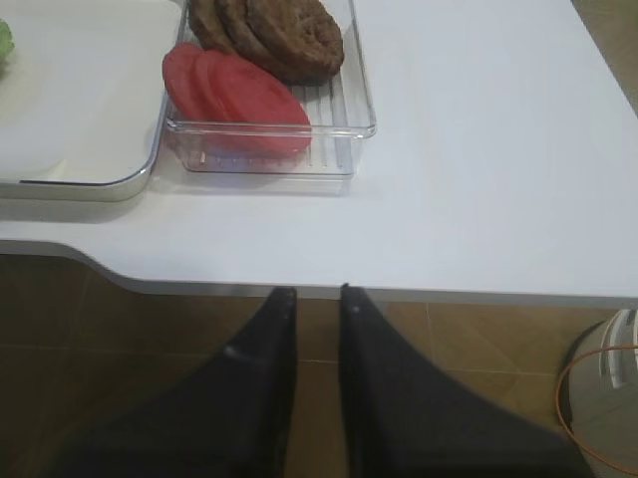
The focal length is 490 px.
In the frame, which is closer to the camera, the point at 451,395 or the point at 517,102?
the point at 451,395

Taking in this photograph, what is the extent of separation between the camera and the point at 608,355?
1.04 metres

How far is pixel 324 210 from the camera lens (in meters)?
0.34

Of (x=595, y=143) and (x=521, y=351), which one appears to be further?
(x=521, y=351)

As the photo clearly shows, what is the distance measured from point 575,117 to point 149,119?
35.4 cm

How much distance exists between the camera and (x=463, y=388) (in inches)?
2.85

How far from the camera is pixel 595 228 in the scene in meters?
0.35

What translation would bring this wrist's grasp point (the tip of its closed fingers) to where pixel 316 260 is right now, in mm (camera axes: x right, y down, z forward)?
(-3, -2, 188)

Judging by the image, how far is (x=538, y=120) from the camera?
416 millimetres

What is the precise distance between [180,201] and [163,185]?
0.060 feet

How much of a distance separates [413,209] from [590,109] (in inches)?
8.49

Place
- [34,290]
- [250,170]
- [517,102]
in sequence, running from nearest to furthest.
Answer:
[250,170], [517,102], [34,290]

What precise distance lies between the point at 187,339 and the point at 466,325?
66.9cm

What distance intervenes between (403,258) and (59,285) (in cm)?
107.5

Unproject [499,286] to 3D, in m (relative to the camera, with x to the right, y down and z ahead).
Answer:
(0.115, 0.040, 0.314)

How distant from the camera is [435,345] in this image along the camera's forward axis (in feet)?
3.83

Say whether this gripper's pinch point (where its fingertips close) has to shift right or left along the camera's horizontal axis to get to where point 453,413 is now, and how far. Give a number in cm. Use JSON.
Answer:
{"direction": "right", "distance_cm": 1.7}

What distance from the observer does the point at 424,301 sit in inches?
12.32

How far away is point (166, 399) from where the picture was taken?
0.07m

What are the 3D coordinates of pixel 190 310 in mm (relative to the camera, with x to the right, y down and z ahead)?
(-308, 204, 1150)

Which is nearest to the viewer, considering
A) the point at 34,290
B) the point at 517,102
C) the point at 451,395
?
the point at 451,395

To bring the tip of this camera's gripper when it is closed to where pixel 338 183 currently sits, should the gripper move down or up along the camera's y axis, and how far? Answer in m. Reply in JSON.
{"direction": "up", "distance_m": 0.054}

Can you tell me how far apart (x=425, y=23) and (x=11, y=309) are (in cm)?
108.7

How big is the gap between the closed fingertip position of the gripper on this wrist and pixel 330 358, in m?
1.01

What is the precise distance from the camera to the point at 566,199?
0.37 meters

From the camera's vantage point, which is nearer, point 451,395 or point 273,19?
point 451,395

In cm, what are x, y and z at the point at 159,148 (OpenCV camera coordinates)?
(-10.9, -5.0, 32.8)
